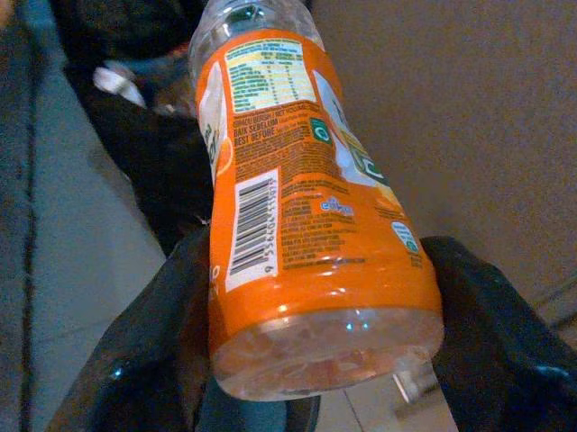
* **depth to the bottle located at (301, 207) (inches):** 2.9
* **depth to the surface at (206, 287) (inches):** 3.0
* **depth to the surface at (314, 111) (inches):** 3.7
